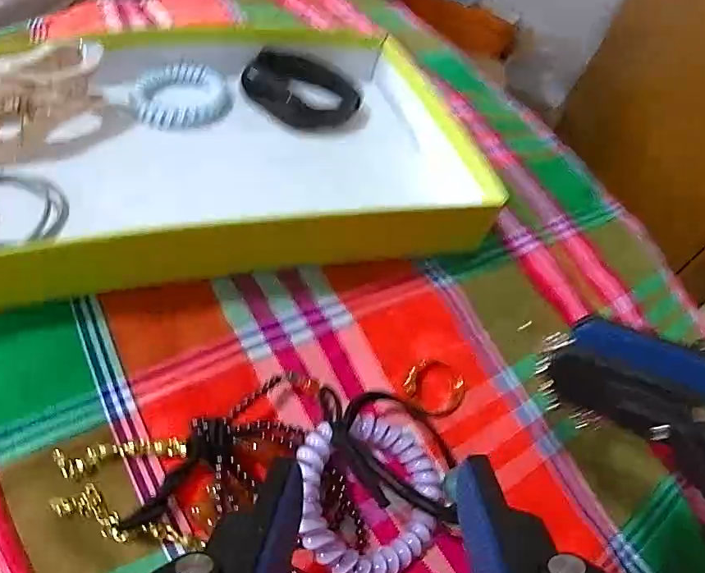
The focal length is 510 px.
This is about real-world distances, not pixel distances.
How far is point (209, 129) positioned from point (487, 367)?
171mm

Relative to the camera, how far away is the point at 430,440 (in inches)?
6.69

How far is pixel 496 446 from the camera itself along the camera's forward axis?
17.5cm

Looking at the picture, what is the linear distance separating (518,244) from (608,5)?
129.1cm

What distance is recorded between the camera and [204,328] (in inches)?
6.80

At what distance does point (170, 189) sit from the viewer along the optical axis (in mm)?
205

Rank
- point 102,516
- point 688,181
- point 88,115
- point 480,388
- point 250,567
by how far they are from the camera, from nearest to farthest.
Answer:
point 250,567 < point 102,516 < point 480,388 < point 88,115 < point 688,181

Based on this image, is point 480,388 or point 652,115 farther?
point 652,115

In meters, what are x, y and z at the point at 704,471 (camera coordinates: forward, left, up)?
(0.098, -0.089, -0.045)

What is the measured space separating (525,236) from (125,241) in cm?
19.1

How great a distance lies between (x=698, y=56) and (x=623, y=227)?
799 millimetres

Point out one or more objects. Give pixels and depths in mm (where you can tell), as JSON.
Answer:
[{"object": "light blue coil tie", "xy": [185, 93]}, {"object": "lilac coil tie", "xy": [369, 498]}, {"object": "black band", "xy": [304, 92]}, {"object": "grey elastic", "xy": [8, 211], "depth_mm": 176}, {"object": "yellow-rimmed tray", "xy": [172, 256], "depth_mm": 165}, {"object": "gold ring", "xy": [435, 387]}]

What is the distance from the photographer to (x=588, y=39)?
3.903ft

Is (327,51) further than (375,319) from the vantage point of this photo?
Yes

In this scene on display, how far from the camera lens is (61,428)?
137 millimetres

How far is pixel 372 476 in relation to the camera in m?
0.15

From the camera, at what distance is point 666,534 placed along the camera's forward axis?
165mm

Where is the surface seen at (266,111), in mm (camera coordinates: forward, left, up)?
(252, 45, 92)
